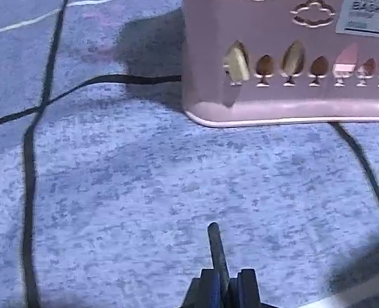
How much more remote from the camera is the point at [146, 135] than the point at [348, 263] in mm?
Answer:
The point at [146, 135] is 50 millimetres farther back.
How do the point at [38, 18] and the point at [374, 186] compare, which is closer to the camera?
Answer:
Going with the point at [374, 186].
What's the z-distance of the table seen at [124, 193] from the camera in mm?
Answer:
I'd say 150 millimetres.
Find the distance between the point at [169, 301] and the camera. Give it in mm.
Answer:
Looks like 119 millimetres.
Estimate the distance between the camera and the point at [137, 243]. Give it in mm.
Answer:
Maybe 135 millimetres.
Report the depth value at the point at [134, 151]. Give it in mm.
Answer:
I'd estimate 165 millimetres.
